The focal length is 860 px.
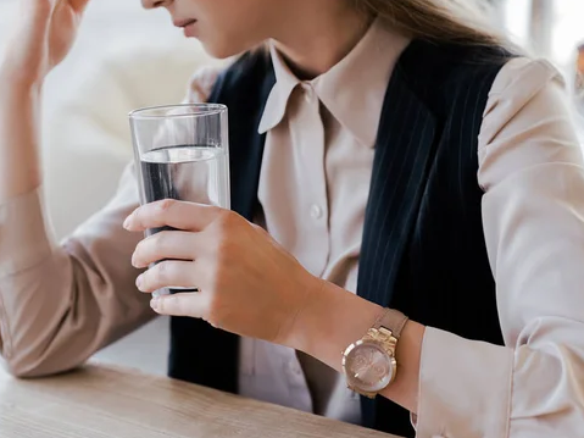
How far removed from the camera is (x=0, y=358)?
1157mm

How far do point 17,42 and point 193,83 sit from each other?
0.30 metres

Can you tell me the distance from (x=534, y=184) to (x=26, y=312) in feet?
2.42

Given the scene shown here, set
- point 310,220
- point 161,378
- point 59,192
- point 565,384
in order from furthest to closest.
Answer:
point 59,192 → point 310,220 → point 161,378 → point 565,384

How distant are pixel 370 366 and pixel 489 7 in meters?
0.80

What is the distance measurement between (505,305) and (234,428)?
341 mm

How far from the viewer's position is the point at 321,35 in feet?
4.21

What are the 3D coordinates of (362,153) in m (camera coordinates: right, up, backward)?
(0.10, 0.10, -1.25)

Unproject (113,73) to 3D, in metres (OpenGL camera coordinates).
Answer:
(-0.42, 0.34, -2.04)

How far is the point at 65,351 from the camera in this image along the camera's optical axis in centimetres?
119

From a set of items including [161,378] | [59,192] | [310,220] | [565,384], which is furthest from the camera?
[59,192]

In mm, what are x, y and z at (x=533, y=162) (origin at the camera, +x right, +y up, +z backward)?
(287, 67, -1013)

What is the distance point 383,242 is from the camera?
3.83 ft

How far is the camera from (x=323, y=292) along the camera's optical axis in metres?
0.90

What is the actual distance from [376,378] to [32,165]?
625 mm

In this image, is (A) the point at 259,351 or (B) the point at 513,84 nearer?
(B) the point at 513,84

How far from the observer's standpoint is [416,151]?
3.79 feet

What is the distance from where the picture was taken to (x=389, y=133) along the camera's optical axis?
46.9 inches

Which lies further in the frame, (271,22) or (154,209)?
(271,22)

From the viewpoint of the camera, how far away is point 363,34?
4.25 feet

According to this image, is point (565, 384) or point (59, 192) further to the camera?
point (59, 192)

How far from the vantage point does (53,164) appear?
189cm

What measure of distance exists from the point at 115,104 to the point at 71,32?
754mm
